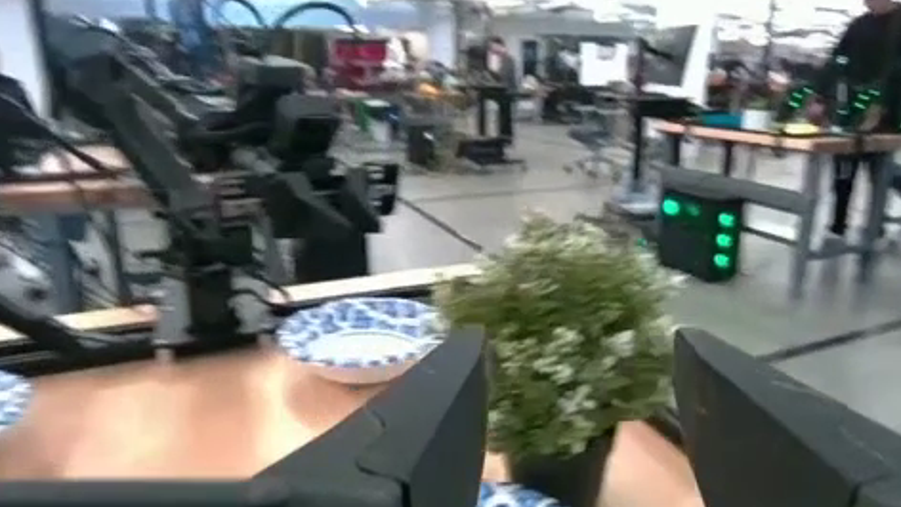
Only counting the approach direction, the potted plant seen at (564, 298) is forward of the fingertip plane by 0.243 m.
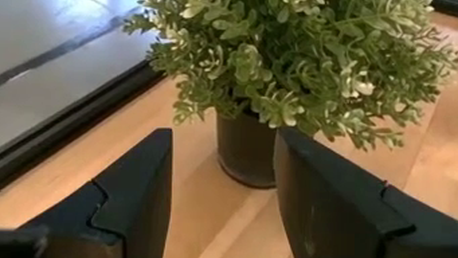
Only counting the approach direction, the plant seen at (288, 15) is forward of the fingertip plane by 0.126 m.
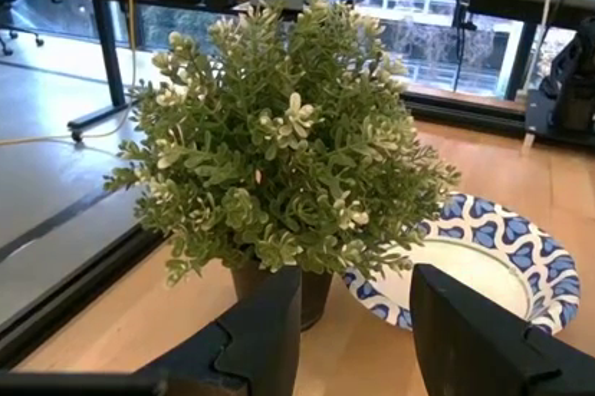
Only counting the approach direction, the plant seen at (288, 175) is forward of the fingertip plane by 0.131 m.
